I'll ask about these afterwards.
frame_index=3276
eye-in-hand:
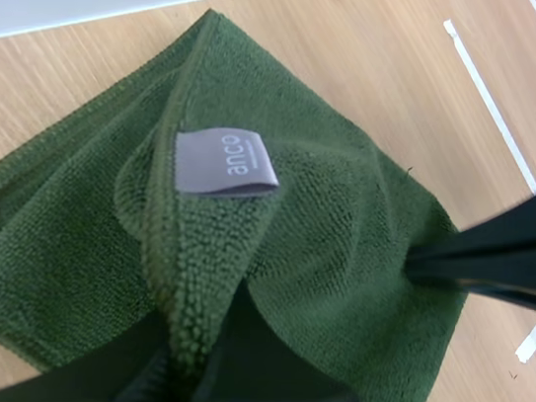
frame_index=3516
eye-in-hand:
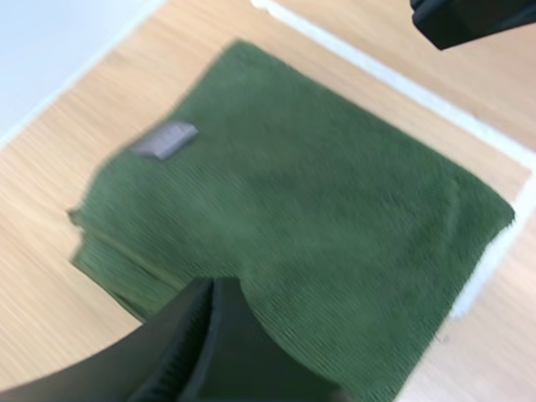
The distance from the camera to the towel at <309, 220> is 0.206 m.
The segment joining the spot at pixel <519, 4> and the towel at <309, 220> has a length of 0.125 m.
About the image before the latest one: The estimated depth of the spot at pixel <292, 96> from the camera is 0.190 m.
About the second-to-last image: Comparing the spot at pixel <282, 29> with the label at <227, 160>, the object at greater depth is the spot at pixel <282, 29>.
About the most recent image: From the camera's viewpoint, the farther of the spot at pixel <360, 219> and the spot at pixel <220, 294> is the spot at pixel <360, 219>.
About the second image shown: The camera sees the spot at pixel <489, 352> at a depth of 0.199 m.
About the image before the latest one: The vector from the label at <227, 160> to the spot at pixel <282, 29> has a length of 0.161 m.
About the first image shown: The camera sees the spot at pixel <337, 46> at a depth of 0.258 m.
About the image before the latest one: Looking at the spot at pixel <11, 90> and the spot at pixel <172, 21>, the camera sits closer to the spot at pixel <11, 90>.
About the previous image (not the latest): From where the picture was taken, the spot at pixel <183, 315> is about 0.086 m away.
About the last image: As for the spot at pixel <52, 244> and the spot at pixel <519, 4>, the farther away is the spot at pixel <52, 244>.
